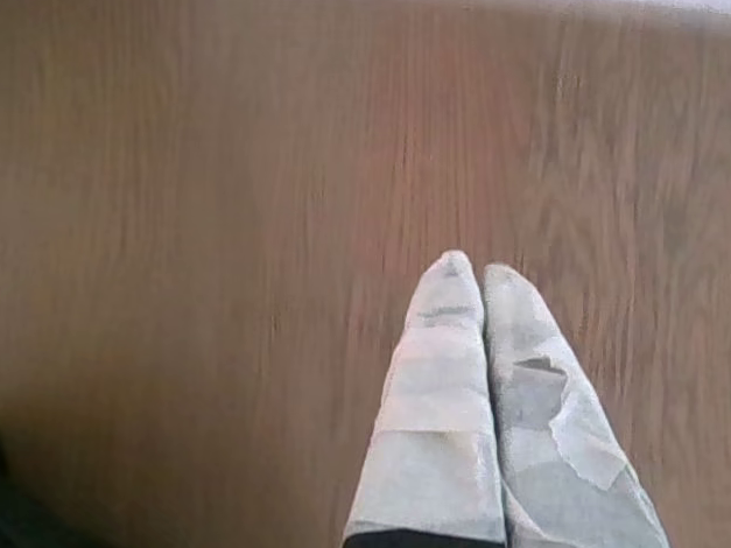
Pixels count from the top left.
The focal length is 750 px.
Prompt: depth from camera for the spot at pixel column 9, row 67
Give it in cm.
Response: 59.2 cm

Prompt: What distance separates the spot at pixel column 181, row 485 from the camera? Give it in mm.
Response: 594 mm

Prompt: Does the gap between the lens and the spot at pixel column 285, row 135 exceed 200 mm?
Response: yes

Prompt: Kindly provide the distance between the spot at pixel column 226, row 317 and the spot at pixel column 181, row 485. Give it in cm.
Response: 13.9 cm

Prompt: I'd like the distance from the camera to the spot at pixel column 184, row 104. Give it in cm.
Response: 58.7 cm

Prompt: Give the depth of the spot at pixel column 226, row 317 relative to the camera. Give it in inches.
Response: 23.2 in

